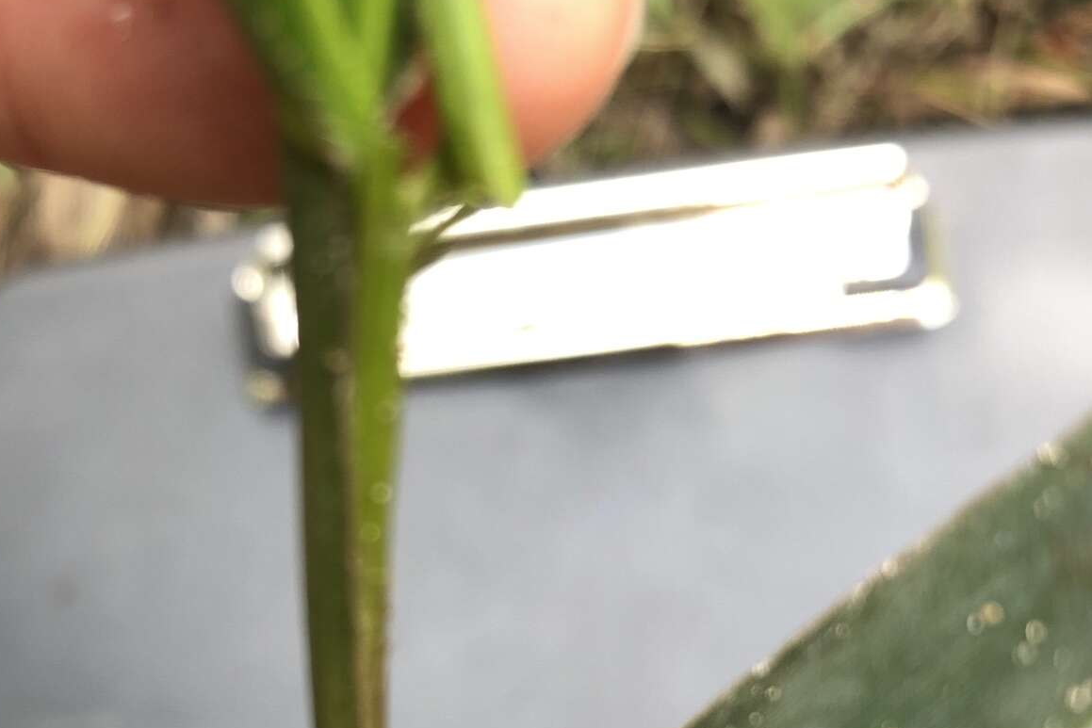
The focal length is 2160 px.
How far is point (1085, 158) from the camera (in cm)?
32.6
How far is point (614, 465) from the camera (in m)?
0.32
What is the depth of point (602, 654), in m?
0.30
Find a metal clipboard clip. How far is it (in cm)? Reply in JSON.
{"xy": [650, 266], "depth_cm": 32.1}
